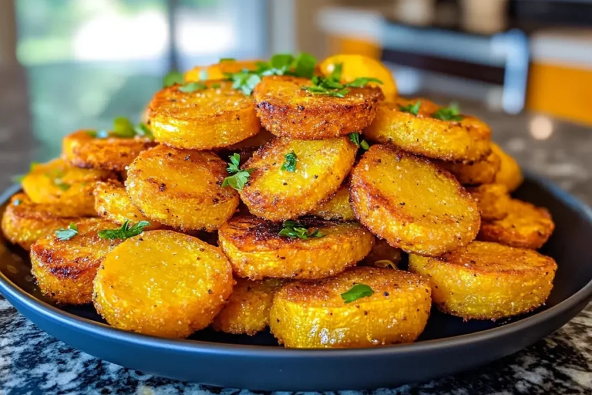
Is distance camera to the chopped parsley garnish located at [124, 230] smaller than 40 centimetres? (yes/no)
Yes.
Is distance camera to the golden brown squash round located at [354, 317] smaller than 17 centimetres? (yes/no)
No.
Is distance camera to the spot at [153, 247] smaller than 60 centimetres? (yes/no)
Yes.
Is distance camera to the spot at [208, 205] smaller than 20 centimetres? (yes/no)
No.
